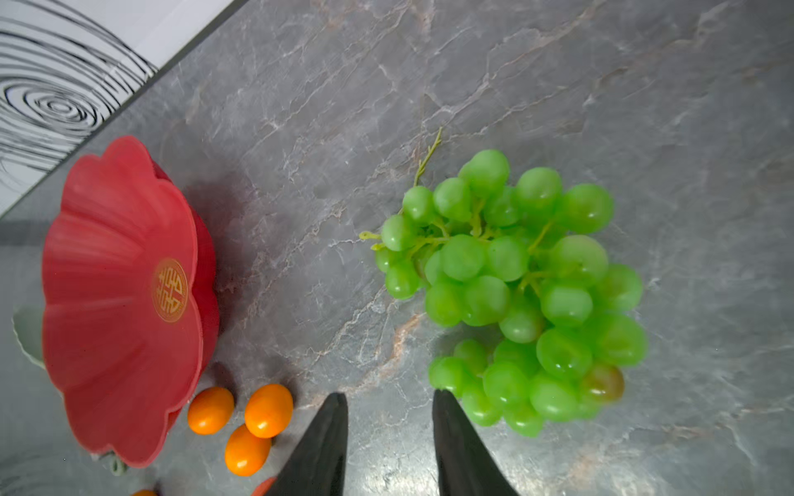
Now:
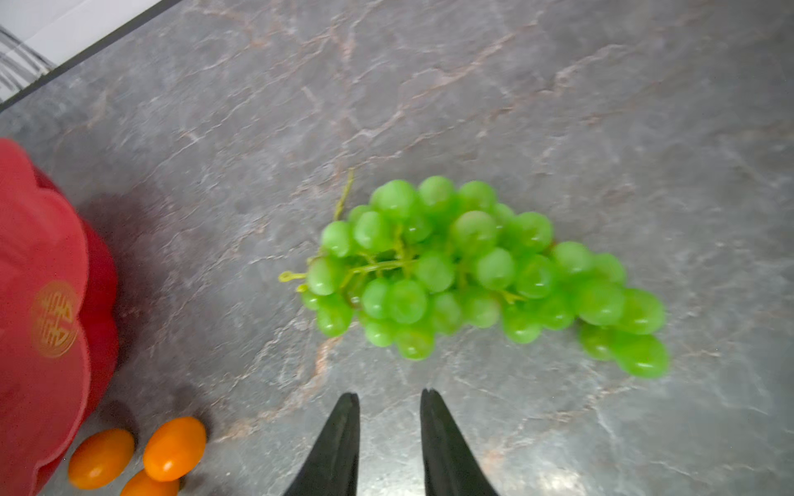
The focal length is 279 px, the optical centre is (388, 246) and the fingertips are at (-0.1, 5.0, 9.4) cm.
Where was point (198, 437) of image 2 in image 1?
[287, 403]
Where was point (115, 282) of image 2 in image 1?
[214, 260]
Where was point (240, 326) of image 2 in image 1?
[320, 306]
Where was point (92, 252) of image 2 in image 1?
[199, 233]
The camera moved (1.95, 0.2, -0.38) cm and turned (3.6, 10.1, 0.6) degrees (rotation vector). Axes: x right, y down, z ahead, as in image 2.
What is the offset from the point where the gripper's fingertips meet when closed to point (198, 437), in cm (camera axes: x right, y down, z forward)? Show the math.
Same point in image 1: (287, 403)
Lens distortion: small
Without the rotation = (287, 403) rotated by (-3.6, -10.1, -0.6) degrees = (223, 444)
Shift in x = 223 - 198 = 25 px
Pixels from centre = 223 - 388 = -165 px
Depth = (focal length × move right - pixels from centre × move ahead) / shift = (279 × 1.95 - (-165) × (-0.38)) / 25 = (544.05 - 62.7) / 25 = 481.35 / 25 = 19.3 cm
Right of the camera ≈ -13.2 cm
Down from the camera ≈ 12.5 cm
From the fingertips = (right, down, depth) - fingertips = (-13.2, 12.5, 19.3) - (-0.1, 5.0, 9.4) = (-13.1, 7.5, 9.9) cm
Would closing now pinch that exact spot? no
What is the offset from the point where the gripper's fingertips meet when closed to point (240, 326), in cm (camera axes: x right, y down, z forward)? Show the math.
Same point in image 1: (320, 306)
Lens distortion: small
Without the rotation = (320, 306) rotated by (-3.6, -10.1, -0.6) degrees = (264, 330)
Shift in x = 264 - 240 = 24 px
Pixels from centre = 264 - 388 = -124 px
Depth = (focal length × move right - pixels from centre × move ahead) / shift = (279 × 1.95 - (-124) × (-0.38)) / 24 = (544.05 - 47.12) / 24 = 496.93 / 24 = 20.7 cm
Right of the camera ≈ -11.0 cm
Down from the camera ≈ 5.6 cm
From the fingertips = (right, down, depth) - fingertips = (-11.0, 5.6, 20.7) - (-0.1, 5.0, 9.4) = (-10.9, 0.6, 11.3) cm
Would closing now pinch that exact spot? no
